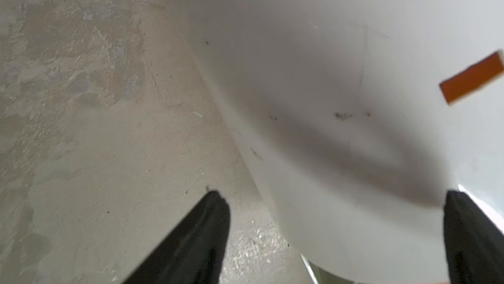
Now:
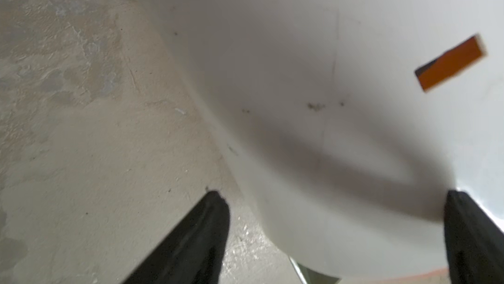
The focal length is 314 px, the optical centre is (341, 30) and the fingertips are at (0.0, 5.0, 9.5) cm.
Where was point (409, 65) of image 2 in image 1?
[434, 78]
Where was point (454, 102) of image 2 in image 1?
[477, 116]
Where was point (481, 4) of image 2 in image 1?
[501, 17]
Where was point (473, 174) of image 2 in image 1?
[494, 186]
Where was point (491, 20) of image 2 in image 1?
out of view
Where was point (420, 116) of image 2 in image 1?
[443, 128]
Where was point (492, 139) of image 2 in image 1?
out of view
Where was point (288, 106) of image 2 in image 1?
[315, 114]
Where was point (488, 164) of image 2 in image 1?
out of view
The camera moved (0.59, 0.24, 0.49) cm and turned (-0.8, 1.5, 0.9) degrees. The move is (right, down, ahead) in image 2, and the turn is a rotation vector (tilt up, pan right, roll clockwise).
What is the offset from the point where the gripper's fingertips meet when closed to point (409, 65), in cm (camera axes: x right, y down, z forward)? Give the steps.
Same point in image 1: (434, 78)
Lens distortion: small
Corrected for the turn = (434, 78) rotated by (0.8, -1.5, -0.9) degrees = (426, 72)
Parallax in x = 426 - 409 = 17 px
Pixels from centre = 426 - 341 = 85 px
Depth = (focal length · move right - pixels from centre · move ahead) / parallax = (314 · 0.59 - 85 · 0.49) / 17 = (185.26 - 41.65) / 17 = 143.61 / 17 = 8.4 cm
Right of the camera = (x - centre x) · depth / focal length = (409 - 341) · 8.4 / 314 = 1.8 cm
Down from the camera = (y - centre y) · depth / focal length = (65 - 30) · 8.4 / 314 = 0.9 cm
From the fingertips = (right, down, depth) - fingertips = (1.8, 0.9, 8.4) - (0.0, 5.0, 9.5) = (1.8, -4.1, -1.1) cm
Is that point where the fingertips would close? no
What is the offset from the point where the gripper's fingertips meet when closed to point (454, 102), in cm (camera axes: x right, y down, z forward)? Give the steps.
Same point in image 1: (477, 116)
Lens distortion: small
Corrected for the turn = (477, 116) rotated by (0.8, -1.5, -0.9) degrees = (468, 108)
Parallax in x = 468 - 454 = 14 px
Pixels from centre = 468 - 341 = 127 px
Depth = (focal length · move right - pixels from centre · move ahead) / parallax = (314 · 0.59 - 127 · 0.49) / 14 = (185.26 - 62.23) / 14 = 123.03 / 14 = 8.8 cm
Right of the camera = (x - centre x) · depth / focal length = (454 - 341) · 8.8 / 314 = 3.2 cm
Down from the camera = (y - centre y) · depth / focal length = (102 - 30) · 8.8 / 314 = 2.0 cm
From the fingertips = (right, down, depth) - fingertips = (3.2, 2.0, 8.8) - (0.0, 5.0, 9.5) = (3.2, -3.0, -0.7) cm
Is that point where the fingertips would close? no
